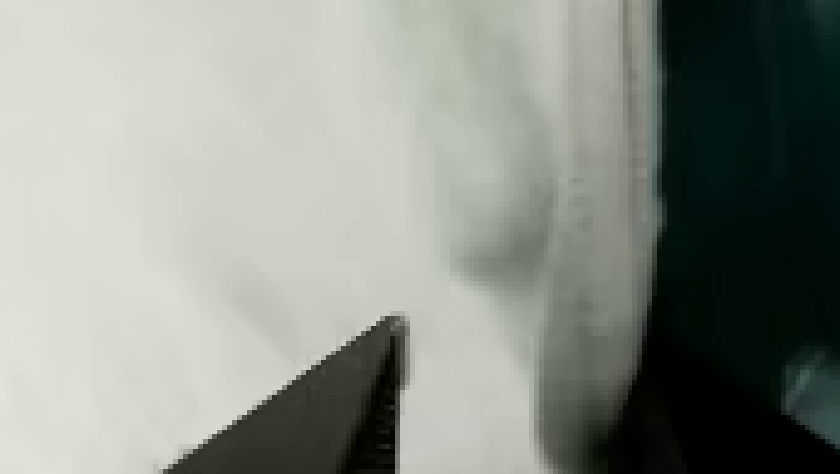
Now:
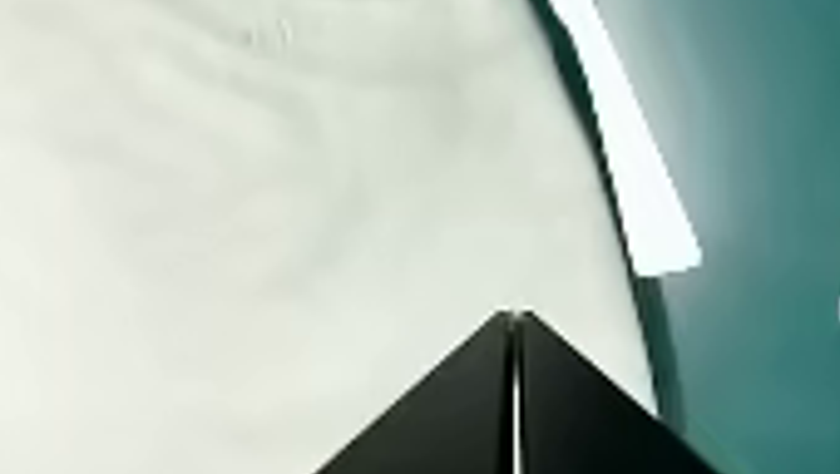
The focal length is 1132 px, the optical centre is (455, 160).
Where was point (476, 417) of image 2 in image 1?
on the gripper
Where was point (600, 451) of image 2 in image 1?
on the gripper
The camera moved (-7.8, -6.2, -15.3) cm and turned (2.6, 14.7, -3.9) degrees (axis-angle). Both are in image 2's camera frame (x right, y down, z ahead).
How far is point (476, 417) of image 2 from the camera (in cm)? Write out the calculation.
Same point in image 1: it moves with the camera, so can't triangulate
Depth ≈ 15.2 cm
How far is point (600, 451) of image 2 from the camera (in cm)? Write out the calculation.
Same point in image 1: it moves with the camera, so can't triangulate
Depth ≈ 14.1 cm
